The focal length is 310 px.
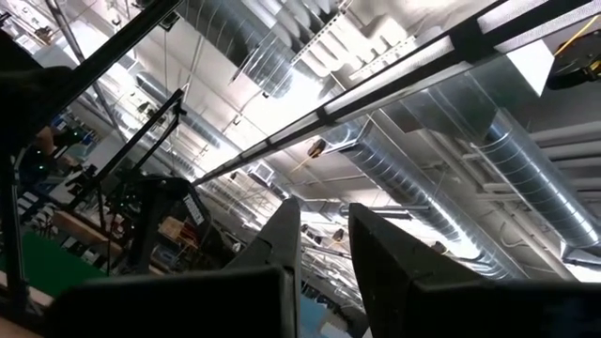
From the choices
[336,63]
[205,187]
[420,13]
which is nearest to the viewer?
[420,13]

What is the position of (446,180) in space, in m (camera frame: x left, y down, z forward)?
(-1.683, 0.131, 3.477)

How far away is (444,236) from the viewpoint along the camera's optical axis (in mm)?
3681

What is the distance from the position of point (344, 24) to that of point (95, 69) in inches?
82.73

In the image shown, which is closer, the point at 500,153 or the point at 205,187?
the point at 500,153

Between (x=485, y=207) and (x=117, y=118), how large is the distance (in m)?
5.479

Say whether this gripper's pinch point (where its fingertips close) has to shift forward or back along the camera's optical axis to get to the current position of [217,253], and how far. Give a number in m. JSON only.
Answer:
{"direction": "forward", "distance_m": 0.542}

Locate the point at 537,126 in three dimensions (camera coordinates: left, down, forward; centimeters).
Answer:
(-189.2, -34.1, 240.1)

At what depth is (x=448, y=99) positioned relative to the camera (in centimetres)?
208.1

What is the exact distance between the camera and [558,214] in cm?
237.6

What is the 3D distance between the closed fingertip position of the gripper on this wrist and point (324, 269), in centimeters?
537.4

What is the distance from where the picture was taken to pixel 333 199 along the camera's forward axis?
5.402 meters

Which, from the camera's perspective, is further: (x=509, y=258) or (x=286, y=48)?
(x=509, y=258)

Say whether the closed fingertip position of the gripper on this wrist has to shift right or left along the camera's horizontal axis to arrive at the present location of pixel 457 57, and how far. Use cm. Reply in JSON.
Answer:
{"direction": "right", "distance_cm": 77.4}

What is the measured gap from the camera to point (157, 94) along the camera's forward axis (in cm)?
521.5

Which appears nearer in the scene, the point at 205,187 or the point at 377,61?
the point at 377,61

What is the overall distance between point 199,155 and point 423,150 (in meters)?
3.889

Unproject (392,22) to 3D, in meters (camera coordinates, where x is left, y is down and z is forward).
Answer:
(-0.674, -1.070, 2.206)

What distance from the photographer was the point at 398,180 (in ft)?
11.025

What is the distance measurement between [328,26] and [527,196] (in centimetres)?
207.8

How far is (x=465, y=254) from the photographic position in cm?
374.3

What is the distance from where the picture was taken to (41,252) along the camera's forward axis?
56.72 inches

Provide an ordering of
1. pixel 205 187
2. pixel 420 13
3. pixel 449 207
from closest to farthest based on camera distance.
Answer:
1. pixel 420 13
2. pixel 449 207
3. pixel 205 187

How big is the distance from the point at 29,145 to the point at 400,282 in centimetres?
79.4

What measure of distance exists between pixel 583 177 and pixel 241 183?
15.180ft

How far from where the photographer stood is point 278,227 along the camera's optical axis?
0.264 feet

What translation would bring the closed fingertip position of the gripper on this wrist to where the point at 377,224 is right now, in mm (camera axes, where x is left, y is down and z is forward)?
(-12, -2, -21)
